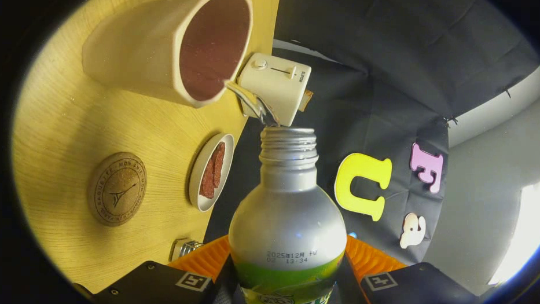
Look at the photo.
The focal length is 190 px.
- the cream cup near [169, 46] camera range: 4.8 cm
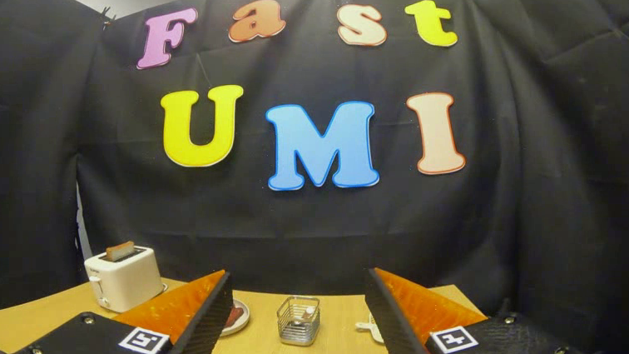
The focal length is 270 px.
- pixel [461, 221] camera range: 74.4 cm
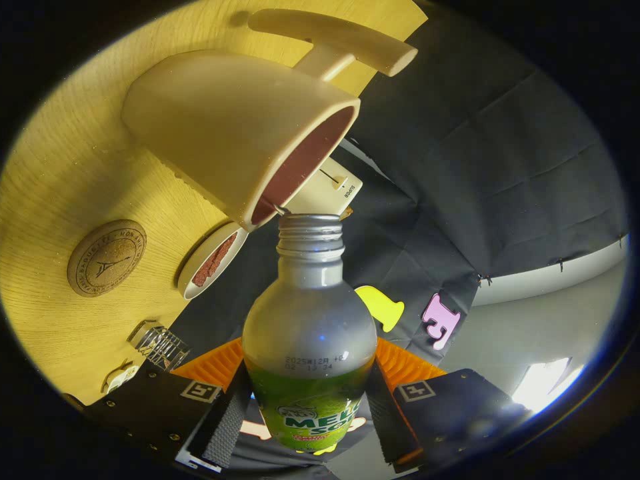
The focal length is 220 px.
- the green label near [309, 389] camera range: 7.4 cm
